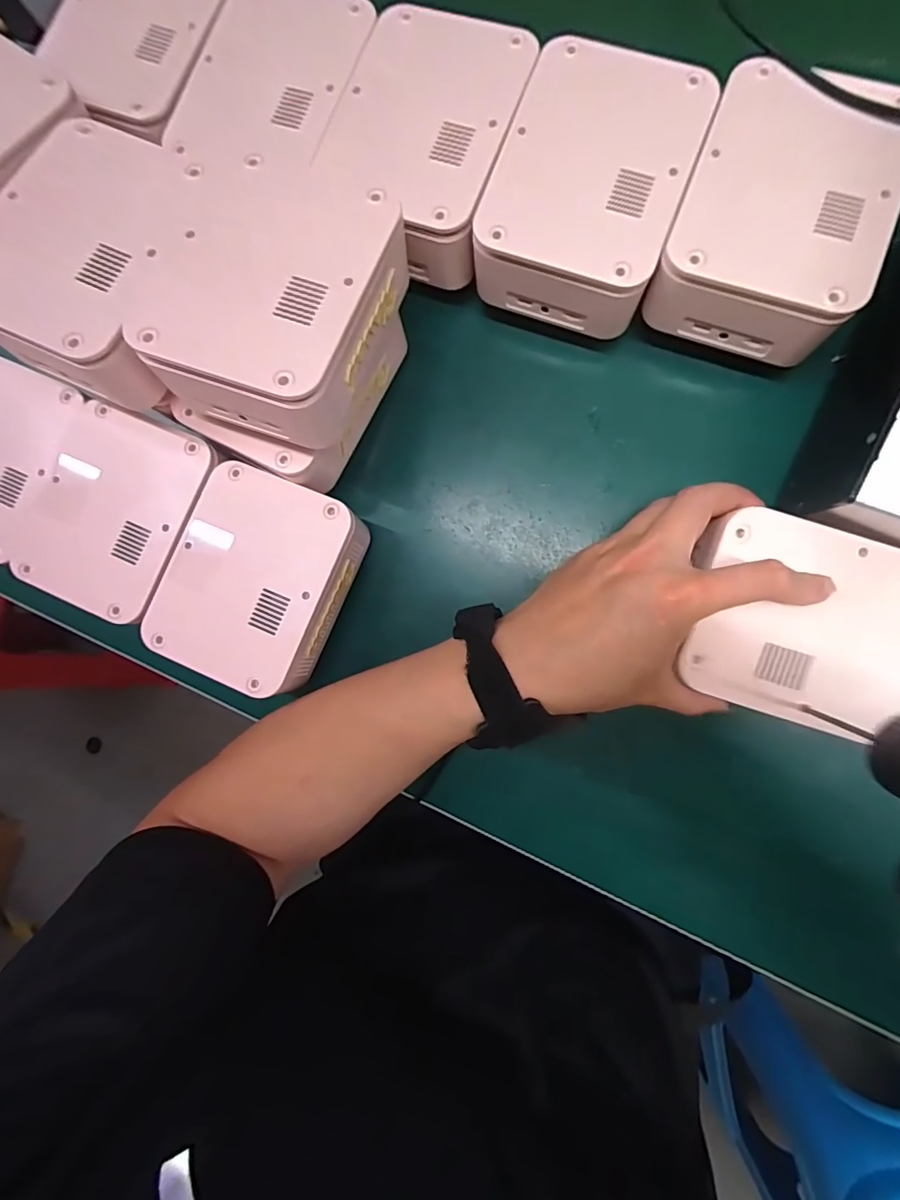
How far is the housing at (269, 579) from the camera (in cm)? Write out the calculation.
Edges: (300, 485), (209, 679)
Physical size ≈ 13.8 cm
Apparent size = √((300 - 209)² + (679 - 485)²) = 214 px
Focal length ≈ 490 px
Depth = focal length · physical size / apparent size = 490 · 13.8 / 214 = 31.6 cm
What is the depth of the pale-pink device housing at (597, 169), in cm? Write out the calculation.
Edges: (637, 51), (534, 319)
Physical size ≈ 15.9 cm
Apparent size = √((637 - 534)² + (319 - 51)²) = 287 px
Depth = focal length · physical size / apparent size = 490 · 15.9 / 287 = 27.1 cm
